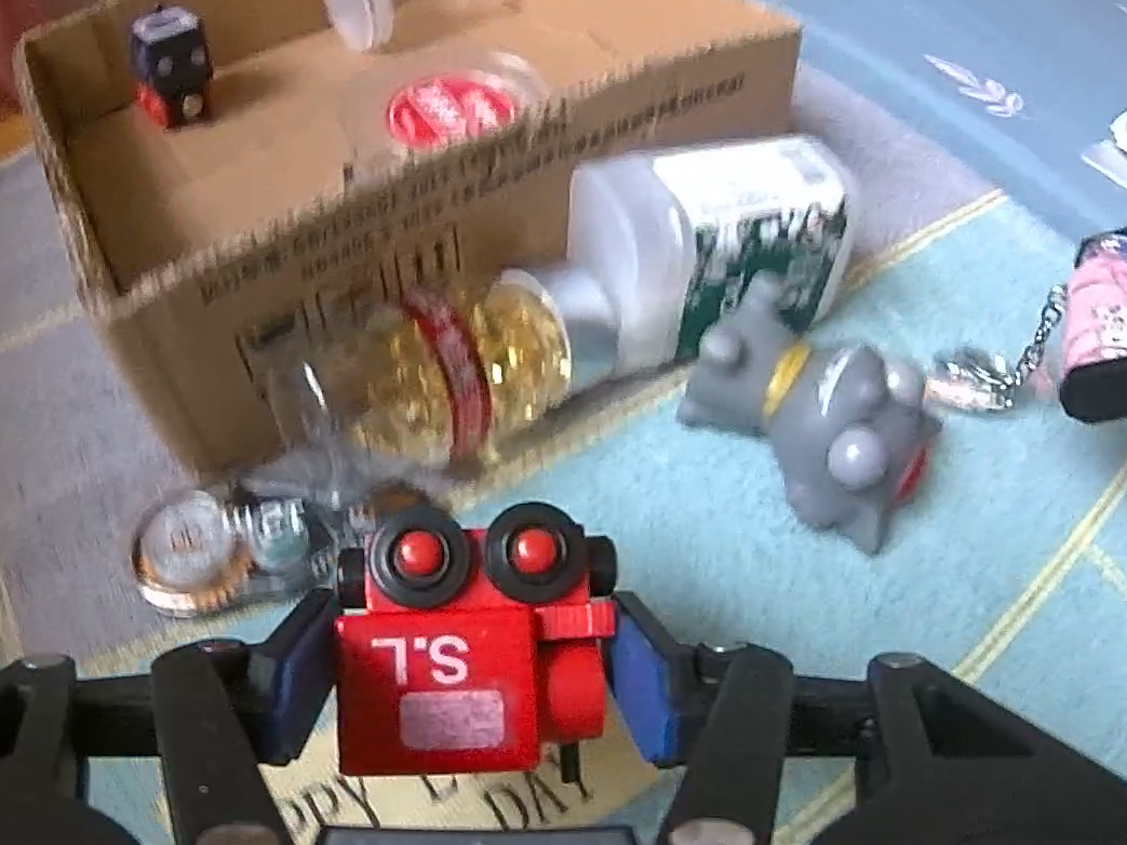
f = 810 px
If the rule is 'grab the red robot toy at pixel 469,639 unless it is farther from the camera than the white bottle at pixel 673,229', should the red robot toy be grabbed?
yes

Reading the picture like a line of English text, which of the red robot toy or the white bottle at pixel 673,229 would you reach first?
the red robot toy

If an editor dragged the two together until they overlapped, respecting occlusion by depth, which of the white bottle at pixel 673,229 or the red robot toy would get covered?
the white bottle

